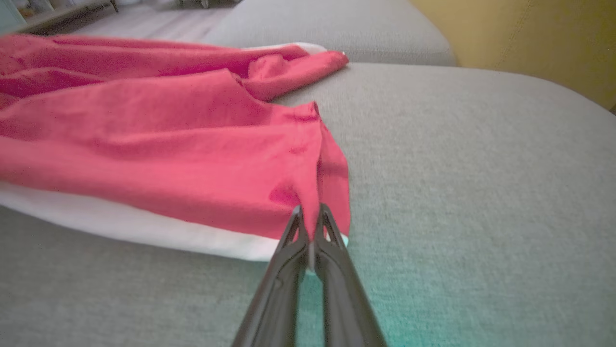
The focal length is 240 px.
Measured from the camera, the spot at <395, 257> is 12.7 cm away.
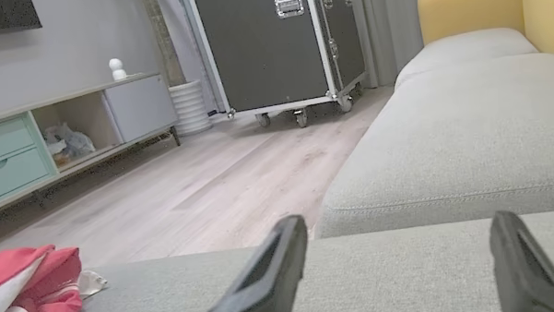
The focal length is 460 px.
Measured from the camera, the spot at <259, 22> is 275.7 cm away.
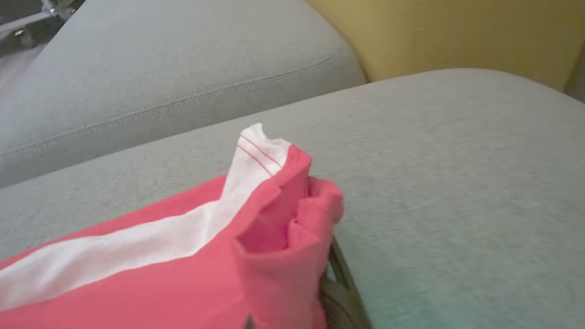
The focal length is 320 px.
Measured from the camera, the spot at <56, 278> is 15.2 cm away.
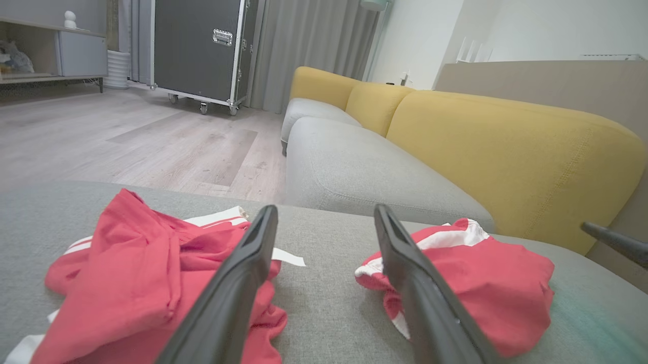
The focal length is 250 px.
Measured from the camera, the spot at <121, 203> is 20.4 cm away.
